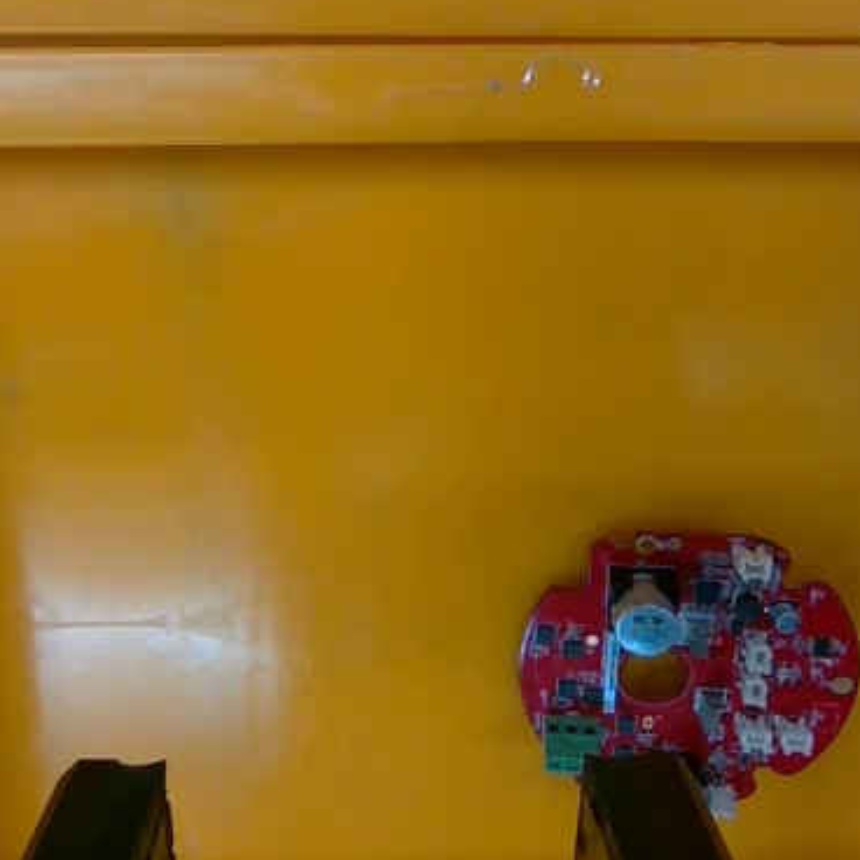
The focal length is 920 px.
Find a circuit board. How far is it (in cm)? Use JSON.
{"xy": [718, 655], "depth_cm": 24.3}
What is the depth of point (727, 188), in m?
0.212
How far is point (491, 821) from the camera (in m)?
0.278
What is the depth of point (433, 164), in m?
0.208
